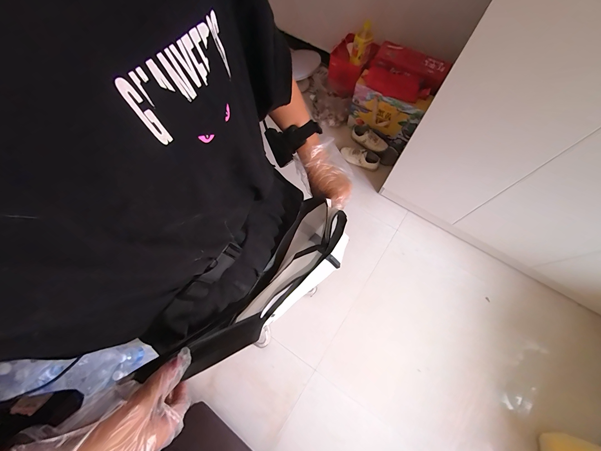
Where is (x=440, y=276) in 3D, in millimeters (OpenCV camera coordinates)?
(654, 240, 1247)

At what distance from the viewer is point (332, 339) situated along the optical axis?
45.86 inches

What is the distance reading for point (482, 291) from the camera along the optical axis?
3.948 ft

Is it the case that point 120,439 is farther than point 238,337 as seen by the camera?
No

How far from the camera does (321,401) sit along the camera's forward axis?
1.086 meters

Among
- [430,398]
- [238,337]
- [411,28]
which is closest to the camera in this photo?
[238,337]

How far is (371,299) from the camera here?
1243 mm

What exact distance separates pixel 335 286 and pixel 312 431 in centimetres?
57.9

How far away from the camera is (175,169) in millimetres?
199

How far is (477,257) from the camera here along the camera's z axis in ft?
4.057

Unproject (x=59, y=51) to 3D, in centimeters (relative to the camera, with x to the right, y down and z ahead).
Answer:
(-16.0, -11.5, 17.6)

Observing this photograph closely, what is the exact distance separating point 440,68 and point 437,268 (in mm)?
873

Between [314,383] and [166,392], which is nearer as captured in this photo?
[166,392]

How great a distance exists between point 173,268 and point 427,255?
1.265 meters

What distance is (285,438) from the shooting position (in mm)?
1038

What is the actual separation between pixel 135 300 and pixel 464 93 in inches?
36.82

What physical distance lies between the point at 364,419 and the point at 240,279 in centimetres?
104.3

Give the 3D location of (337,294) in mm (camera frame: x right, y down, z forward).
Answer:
(174, 322, 1244)

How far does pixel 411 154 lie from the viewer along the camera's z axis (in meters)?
1.087

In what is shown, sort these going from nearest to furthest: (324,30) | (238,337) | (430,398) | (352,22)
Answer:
1. (238,337)
2. (430,398)
3. (352,22)
4. (324,30)

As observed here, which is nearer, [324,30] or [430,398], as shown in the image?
[430,398]

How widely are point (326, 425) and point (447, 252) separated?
0.921 metres

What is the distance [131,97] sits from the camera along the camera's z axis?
0.519 ft
